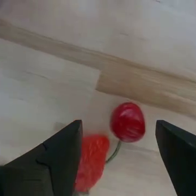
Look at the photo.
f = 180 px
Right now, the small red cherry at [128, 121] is 0.2 in from the gripper tips.
